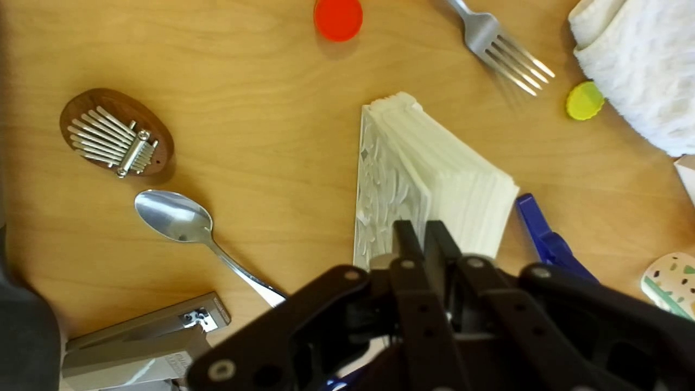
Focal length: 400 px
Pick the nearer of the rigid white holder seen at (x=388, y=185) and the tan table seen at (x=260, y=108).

the rigid white holder

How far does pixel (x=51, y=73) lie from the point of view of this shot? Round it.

11 inches

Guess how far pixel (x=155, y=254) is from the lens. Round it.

13 inches

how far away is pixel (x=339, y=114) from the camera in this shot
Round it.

12 inches

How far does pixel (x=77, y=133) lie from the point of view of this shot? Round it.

10 inches

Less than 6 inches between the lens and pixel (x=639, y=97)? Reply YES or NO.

NO

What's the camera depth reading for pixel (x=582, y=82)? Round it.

13 inches

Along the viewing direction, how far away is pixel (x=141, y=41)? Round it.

11 inches

